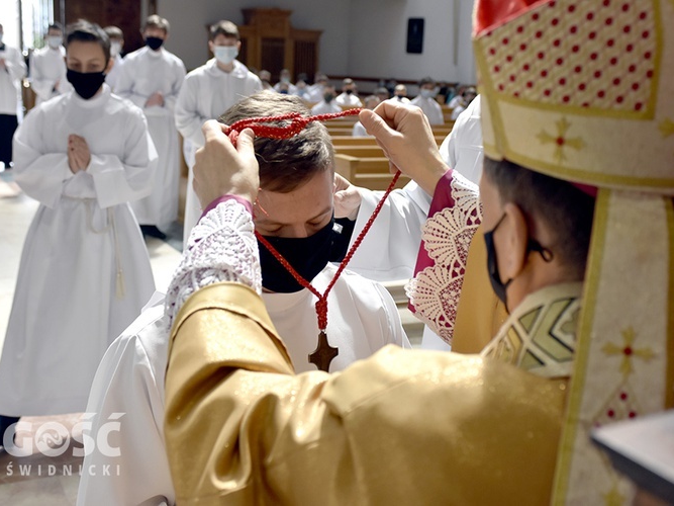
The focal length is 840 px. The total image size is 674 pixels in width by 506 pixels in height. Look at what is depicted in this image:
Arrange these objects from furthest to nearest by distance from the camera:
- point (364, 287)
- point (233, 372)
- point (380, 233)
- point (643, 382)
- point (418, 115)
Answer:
1. point (380, 233)
2. point (364, 287)
3. point (418, 115)
4. point (233, 372)
5. point (643, 382)

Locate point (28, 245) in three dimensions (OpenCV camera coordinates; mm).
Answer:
(-1484, -36, 4070)

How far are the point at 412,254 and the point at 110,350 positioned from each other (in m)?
1.13

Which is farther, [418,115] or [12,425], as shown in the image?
[12,425]

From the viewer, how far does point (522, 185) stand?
3.43 ft

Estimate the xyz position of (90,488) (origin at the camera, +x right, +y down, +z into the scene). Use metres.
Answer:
(-0.52, 0.50, 1.79)

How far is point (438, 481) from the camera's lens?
100 cm

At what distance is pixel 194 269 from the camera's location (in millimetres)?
1301

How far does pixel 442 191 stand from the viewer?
74.1 inches

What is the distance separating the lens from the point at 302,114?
1.89 m

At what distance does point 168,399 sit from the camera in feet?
3.91

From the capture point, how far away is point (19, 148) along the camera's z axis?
13.5 feet

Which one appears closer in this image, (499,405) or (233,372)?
(499,405)

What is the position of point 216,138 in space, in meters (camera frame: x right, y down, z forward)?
(-0.21, -0.20, 1.44)

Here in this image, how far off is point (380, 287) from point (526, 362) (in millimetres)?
1241

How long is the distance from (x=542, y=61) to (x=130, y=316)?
3472 millimetres

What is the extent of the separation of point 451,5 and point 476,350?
18.9 m

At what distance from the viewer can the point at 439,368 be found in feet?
3.43

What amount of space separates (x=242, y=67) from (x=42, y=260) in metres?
4.24

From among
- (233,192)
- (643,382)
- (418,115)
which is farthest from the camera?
(418,115)

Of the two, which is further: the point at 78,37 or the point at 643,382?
the point at 78,37

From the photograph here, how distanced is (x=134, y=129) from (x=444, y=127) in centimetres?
699

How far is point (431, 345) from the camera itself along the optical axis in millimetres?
3459
